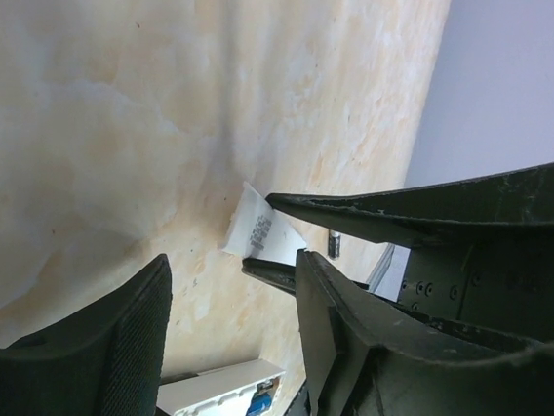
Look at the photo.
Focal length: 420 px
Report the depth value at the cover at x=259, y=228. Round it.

About 23 cm.

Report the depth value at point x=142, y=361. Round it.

About 10 cm.

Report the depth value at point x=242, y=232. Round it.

About 21 cm.

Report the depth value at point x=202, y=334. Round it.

About 21 cm.

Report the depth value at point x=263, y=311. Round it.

About 28 cm.

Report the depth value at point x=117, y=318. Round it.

About 9 cm.

